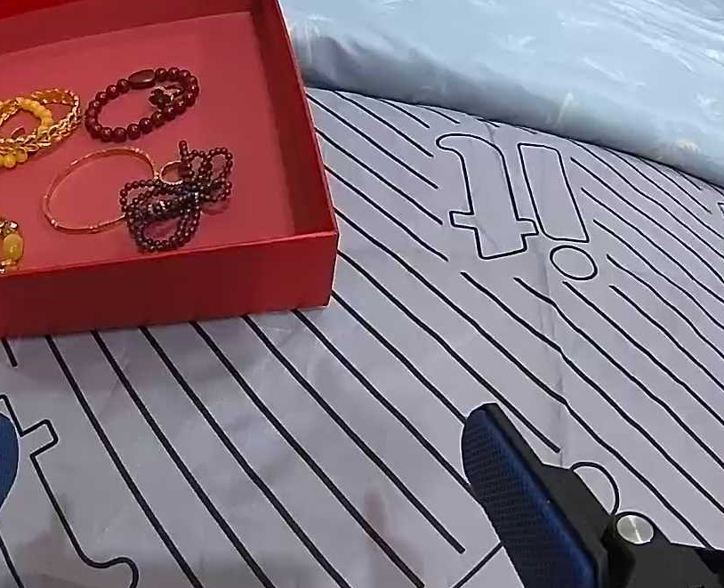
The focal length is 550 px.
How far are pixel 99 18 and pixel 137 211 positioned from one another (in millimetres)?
182

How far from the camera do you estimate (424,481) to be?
0.187 meters

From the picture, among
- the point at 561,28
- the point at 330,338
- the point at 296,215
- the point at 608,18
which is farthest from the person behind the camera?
the point at 608,18

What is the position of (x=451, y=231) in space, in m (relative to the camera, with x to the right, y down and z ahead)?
(0.045, -0.030, 0.271)

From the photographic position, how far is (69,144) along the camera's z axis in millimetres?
264

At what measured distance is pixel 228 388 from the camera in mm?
202

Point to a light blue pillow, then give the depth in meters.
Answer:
[548,20], 0.398 meters

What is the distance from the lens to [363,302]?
23.5 cm

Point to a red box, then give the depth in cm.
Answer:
[59,309], 18.9 cm

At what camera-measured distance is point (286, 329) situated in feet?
0.726

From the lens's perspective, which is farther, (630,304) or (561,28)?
(561,28)

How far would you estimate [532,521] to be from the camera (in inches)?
3.29

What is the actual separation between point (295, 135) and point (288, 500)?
0.167 m

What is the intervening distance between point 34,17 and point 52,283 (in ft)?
0.804

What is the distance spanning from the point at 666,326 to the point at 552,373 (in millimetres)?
78

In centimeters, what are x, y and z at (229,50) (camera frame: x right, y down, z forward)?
(-7.8, -15.3, 31.5)

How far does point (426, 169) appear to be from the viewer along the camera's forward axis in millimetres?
300

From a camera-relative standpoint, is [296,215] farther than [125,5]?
No

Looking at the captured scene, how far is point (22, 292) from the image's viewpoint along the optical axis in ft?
0.569
